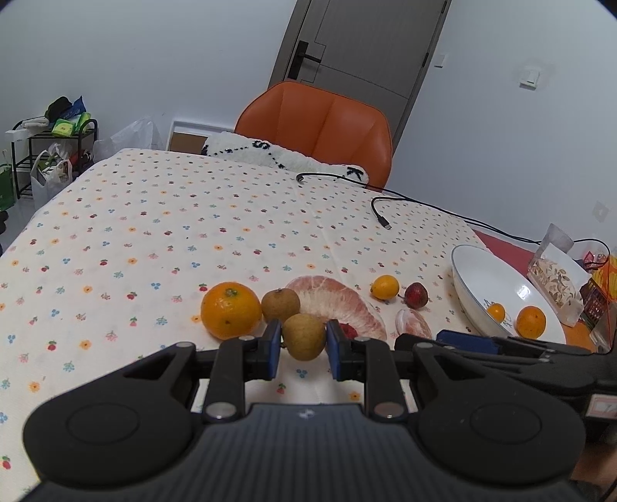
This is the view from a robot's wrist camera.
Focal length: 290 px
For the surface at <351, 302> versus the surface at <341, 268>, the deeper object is the surface at <341, 268>.
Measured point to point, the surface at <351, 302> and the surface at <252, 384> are 0.101 m apart.
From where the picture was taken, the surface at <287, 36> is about 1.227 m away.
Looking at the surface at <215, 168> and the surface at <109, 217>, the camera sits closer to the surface at <109, 217>.
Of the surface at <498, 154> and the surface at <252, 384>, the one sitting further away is the surface at <498, 154>.
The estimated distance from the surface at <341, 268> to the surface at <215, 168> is 0.257 m.
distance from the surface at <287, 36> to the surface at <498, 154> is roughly 1.236 m
